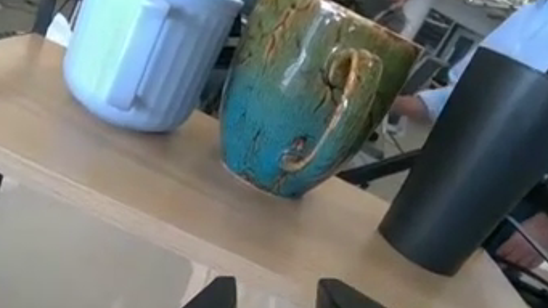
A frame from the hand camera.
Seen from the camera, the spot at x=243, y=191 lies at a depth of 31.5 cm.
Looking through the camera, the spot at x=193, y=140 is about 35.0 cm away.
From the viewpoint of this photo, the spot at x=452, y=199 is 33.2 cm away.
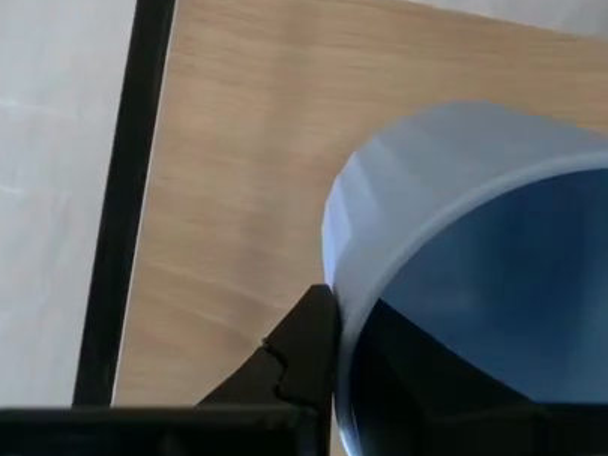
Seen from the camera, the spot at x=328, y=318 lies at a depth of 8.7 cm.
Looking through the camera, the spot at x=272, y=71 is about 18.6 cm away.
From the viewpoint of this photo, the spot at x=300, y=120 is 18.8 cm away.
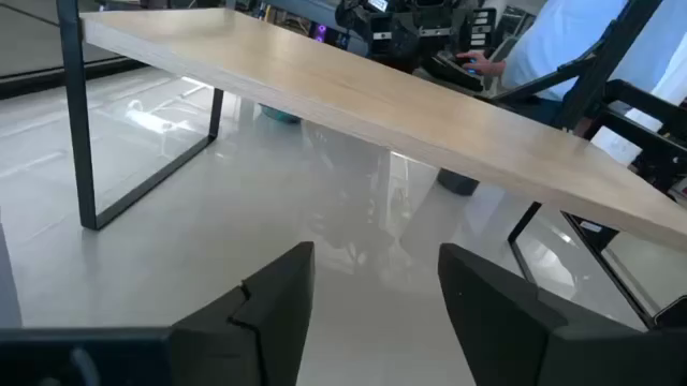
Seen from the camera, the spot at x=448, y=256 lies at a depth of 9.8 cm.
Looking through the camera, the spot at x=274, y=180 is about 41.0 cm away.
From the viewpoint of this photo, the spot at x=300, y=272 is 8.4 cm away.
